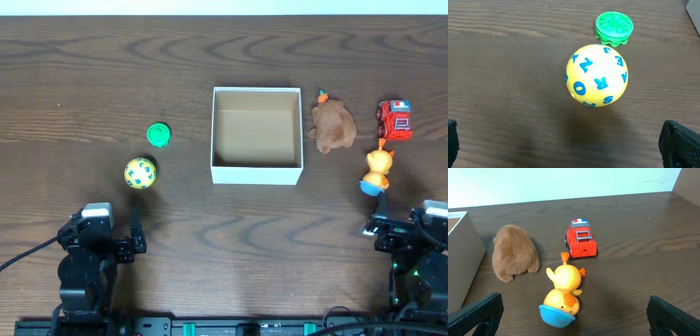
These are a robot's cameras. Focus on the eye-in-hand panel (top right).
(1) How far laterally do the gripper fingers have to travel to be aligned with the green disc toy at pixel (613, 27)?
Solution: Something like 7.9 centimeters right.
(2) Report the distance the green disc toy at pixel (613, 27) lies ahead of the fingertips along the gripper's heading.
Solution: 21.0 centimeters from the fingertips.
